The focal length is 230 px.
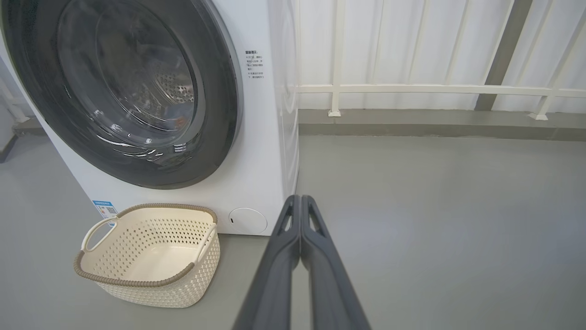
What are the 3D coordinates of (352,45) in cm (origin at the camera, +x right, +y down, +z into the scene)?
(28.0, -55.8, 105.0)

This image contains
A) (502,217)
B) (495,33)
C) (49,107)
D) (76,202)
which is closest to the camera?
(49,107)

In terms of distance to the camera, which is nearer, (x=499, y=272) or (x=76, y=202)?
(x=499, y=272)

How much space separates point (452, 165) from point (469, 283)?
53.2 centimetres

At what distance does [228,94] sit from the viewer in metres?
0.38

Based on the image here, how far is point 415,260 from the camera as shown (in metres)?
0.53

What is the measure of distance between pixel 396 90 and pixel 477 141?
0.44 metres

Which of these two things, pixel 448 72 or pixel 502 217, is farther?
pixel 448 72

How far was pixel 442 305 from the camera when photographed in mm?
434

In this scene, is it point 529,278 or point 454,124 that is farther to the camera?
point 454,124

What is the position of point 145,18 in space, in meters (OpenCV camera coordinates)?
(-0.252, -0.249, 0.370)

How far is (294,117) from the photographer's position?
2.182 feet

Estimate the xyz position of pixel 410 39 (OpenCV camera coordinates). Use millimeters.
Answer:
(540, -570, 1014)

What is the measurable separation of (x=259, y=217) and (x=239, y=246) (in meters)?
0.11

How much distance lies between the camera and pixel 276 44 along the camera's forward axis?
1.301 ft

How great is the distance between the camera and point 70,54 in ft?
1.37

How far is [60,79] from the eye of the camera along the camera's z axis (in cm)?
43.4

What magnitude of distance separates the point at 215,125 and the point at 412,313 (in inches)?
20.53

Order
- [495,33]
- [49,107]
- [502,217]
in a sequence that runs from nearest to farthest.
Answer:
[49,107]
[502,217]
[495,33]

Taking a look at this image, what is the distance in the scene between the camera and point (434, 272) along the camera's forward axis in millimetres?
499

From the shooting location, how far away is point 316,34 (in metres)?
1.01

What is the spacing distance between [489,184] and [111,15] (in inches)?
44.60

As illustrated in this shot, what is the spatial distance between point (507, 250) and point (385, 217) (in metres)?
0.29
